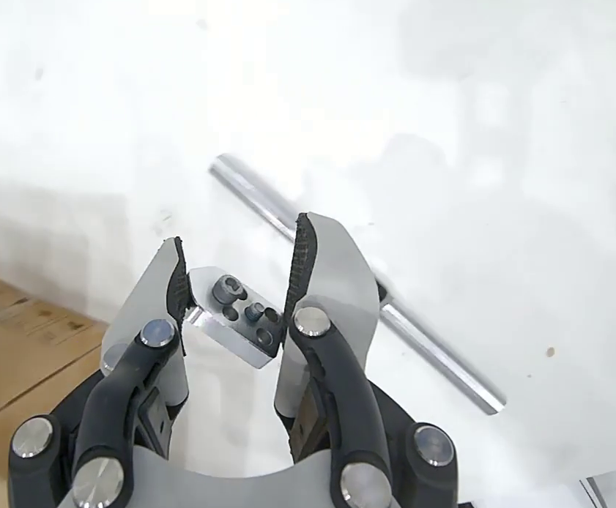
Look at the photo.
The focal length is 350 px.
the spot at pixel column 498, row 290 z-depth: 22 cm
how much farther the spot at pixel column 240, row 378 is than the spot at pixel column 431, row 356: 6 cm
the metal rod @ column 434, row 350 depth estimate: 22 cm
d(the metal rod @ column 434, row 350, the spot at pixel column 498, row 290): 5 cm
the spot at pixel column 395, row 274 depth from viewpoint: 23 cm
3D distance between the spot at pixel column 53, row 29 and the spot at pixel column 214, row 385: 32 cm
the spot at pixel column 53, row 29 depth: 24 cm
